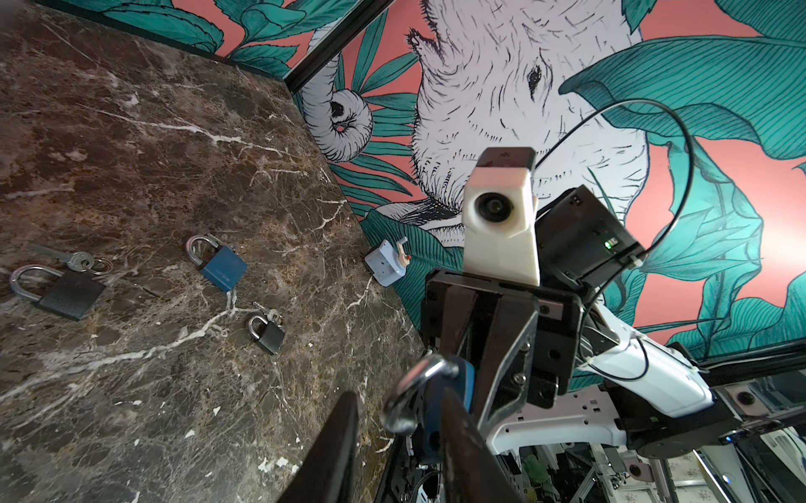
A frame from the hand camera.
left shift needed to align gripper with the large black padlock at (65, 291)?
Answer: Yep.
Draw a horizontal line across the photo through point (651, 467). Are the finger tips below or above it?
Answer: Above.
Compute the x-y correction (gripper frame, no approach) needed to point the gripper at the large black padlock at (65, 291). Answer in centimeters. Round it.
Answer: 27 left / 5 down
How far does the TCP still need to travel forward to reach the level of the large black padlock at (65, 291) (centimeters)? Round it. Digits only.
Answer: 13
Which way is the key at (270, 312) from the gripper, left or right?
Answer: left
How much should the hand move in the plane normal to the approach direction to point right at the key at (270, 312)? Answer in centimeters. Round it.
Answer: 17 left / 17 down
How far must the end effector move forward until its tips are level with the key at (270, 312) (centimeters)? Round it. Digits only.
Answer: 25
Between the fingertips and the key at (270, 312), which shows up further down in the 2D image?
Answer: The fingertips.
